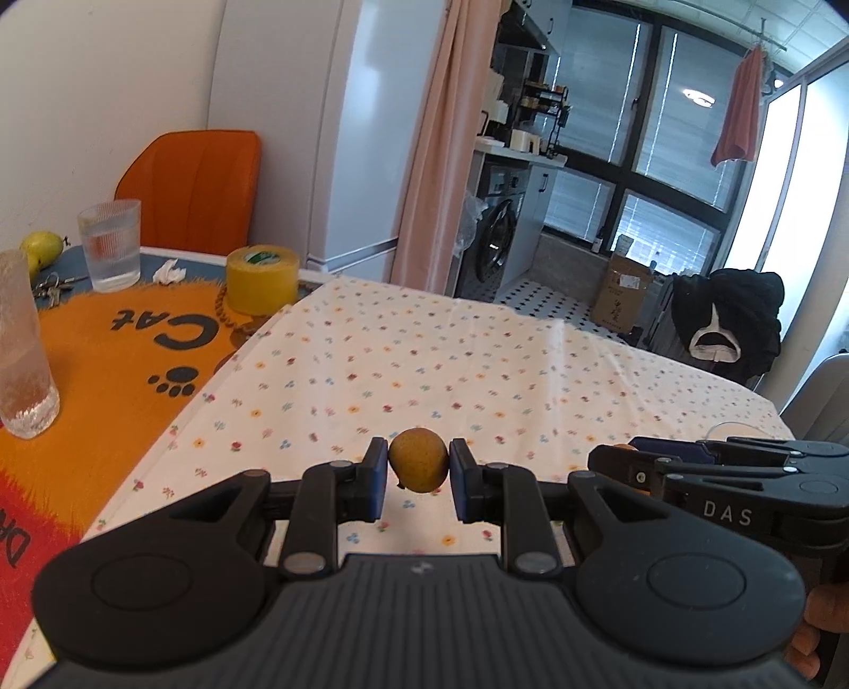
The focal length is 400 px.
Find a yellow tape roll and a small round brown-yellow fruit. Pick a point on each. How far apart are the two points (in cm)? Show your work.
Yellow tape roll: pixel (260, 273), depth ≈ 35.8 cm
Small round brown-yellow fruit: pixel (417, 453), depth ≈ 13.2 cm
Gap across the image ≈ 19.1 cm
Depth gap = 35.8 - 13.2 = 22.6 cm
Straight-line distance = sqrt(gap across the image^2 + depth gap^2) = sqrt(19.1^2 + 22.6^2) = 29.6 cm
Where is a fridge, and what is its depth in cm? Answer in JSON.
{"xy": [331, 80], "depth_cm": 68.1}
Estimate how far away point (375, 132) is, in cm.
83.8
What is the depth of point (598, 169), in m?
2.296
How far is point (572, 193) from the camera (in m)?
2.489
